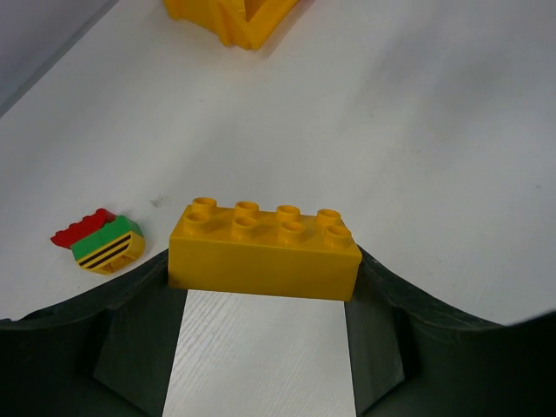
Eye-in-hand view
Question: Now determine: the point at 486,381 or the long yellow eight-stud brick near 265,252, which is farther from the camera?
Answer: The long yellow eight-stud brick near 265,252

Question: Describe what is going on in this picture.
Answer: Two dark gripper fingers are holding a toy building brick above a plain, light-coloured surface. A small cluster of colourful toy bricks lies off to the left. Part of another yellow object can be seen at the top edge.

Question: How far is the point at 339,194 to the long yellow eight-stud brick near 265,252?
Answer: Around 28.2 centimeters

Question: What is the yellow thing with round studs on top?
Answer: It is a toy building brick.

